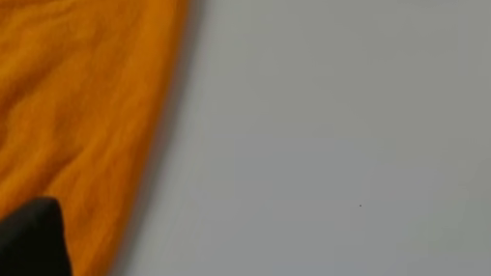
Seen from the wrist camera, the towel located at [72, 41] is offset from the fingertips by 15.4 cm to the left.
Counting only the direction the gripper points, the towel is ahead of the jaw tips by 34.9 cm.
